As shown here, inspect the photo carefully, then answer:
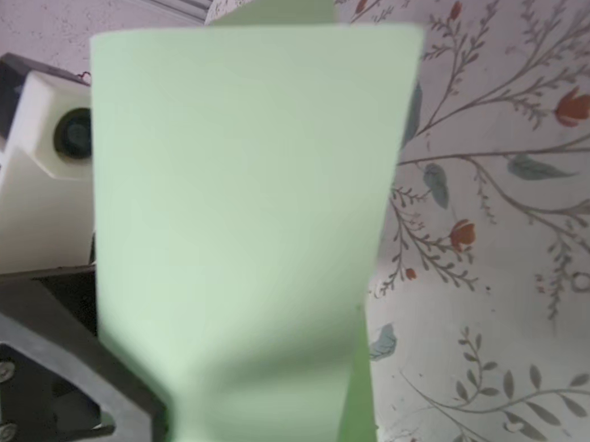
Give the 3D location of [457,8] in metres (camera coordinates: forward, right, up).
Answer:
(0.189, 0.072, 0.089)

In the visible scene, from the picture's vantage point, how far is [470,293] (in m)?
0.158

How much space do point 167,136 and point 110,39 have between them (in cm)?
2.3

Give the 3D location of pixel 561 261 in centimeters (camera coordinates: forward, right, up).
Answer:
(13.3, 8.6, -1.3)

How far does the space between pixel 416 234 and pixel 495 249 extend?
3.9cm

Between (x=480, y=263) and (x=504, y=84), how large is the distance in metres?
0.066

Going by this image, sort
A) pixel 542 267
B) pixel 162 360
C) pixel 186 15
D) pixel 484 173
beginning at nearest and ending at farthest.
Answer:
1. pixel 162 360
2. pixel 542 267
3. pixel 484 173
4. pixel 186 15

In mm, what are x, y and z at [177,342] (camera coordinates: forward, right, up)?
(97, -32, -31)

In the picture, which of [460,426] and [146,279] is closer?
[146,279]

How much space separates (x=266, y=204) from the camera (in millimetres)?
81

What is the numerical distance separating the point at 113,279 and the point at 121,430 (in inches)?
1.56

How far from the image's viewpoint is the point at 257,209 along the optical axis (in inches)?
3.20

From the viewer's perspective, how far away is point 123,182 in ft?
0.292

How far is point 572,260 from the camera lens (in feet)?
0.428

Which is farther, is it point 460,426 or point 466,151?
point 466,151

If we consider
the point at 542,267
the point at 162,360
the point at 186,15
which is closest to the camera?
the point at 162,360

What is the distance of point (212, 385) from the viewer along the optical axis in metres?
0.097

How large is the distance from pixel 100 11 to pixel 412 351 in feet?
2.430

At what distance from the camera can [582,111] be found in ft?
0.447

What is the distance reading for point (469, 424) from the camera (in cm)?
14.9

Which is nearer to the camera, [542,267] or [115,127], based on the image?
[115,127]

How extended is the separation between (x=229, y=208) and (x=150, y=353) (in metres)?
0.050

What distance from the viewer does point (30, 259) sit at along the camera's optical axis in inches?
6.01
